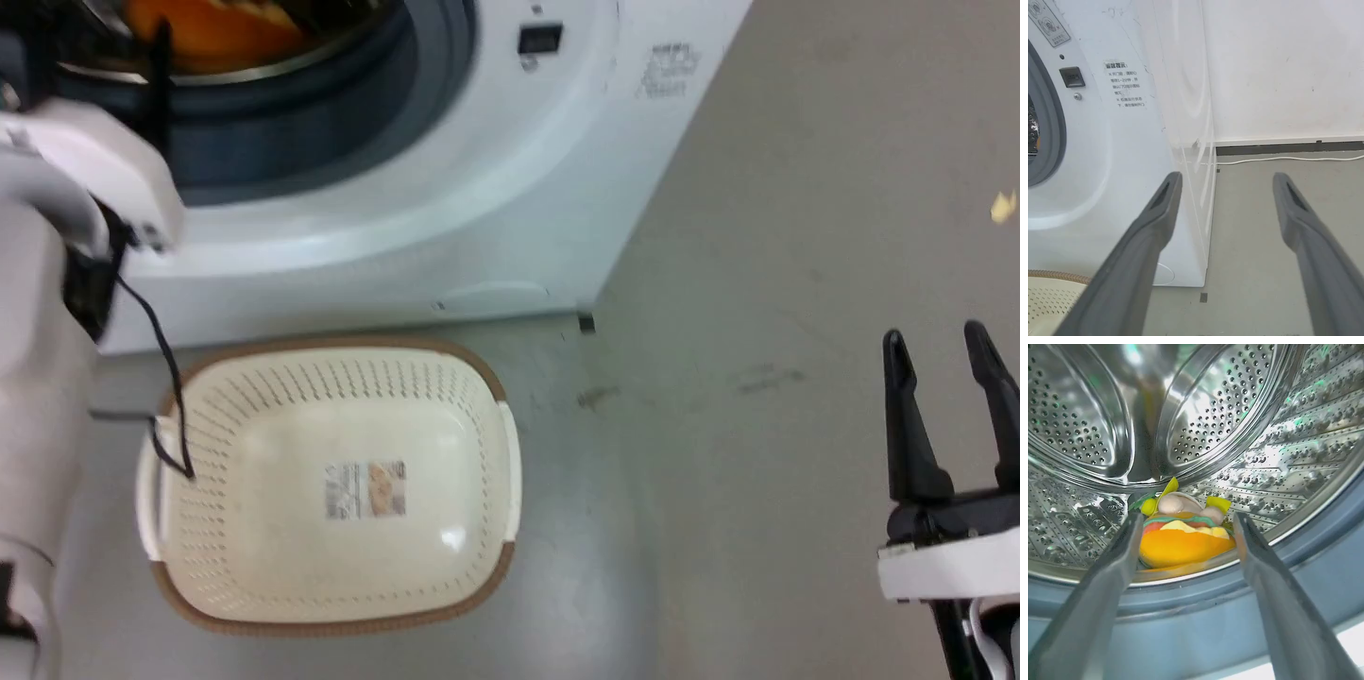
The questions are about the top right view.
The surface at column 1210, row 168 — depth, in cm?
68.0 cm.
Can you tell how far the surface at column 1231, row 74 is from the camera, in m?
Around 0.722 m.
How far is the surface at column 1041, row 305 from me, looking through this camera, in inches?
20.2 in, roughly.
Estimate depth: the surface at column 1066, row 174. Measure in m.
I'd say 0.367 m.
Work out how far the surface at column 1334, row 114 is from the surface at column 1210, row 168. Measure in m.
0.481 m
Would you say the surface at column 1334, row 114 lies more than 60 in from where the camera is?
no
